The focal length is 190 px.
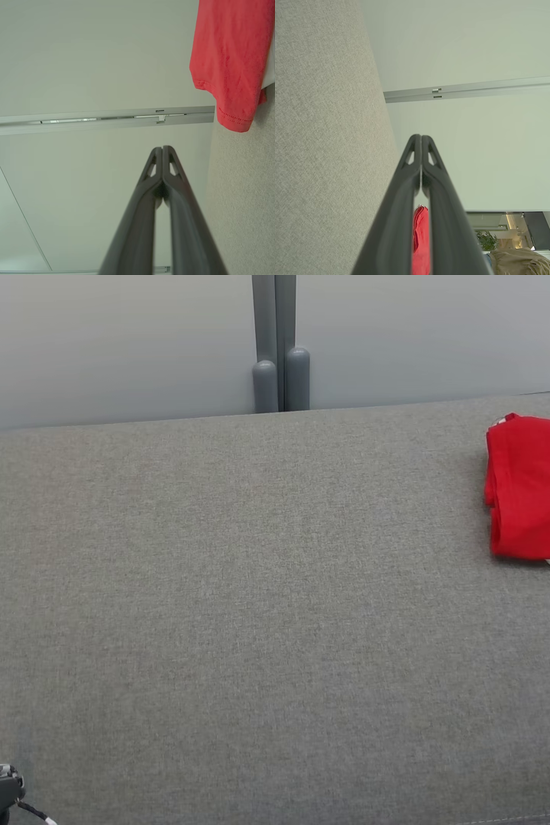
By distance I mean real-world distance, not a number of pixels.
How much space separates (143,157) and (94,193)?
0.587 ft

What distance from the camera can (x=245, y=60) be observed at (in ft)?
0.504

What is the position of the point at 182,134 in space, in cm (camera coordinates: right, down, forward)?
(11.0, -0.8, 44.7)

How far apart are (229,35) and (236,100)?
60 mm

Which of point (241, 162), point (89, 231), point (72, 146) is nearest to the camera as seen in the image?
point (241, 162)

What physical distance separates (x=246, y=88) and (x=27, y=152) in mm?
492

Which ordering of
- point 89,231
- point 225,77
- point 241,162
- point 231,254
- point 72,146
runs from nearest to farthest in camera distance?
point 225,77, point 241,162, point 231,254, point 72,146, point 89,231

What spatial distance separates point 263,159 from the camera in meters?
0.176

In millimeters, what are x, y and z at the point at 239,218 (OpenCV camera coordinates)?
(137, 110, 239)

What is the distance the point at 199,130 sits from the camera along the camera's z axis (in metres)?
0.443

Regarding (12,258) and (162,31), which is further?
(12,258)

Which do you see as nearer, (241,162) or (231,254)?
(241,162)

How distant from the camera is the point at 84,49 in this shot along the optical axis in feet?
1.238

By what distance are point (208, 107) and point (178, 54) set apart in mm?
135

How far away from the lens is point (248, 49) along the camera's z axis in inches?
5.85

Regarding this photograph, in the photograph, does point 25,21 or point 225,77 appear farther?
point 25,21

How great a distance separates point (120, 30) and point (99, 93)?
13.2cm

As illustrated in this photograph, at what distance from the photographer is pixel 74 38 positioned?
371 mm

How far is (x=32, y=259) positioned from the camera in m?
0.682

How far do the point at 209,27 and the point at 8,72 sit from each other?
405 millimetres

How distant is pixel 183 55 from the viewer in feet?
1.257

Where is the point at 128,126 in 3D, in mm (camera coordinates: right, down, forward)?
(-18, -26, 440)

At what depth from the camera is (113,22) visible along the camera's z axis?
1.169 feet
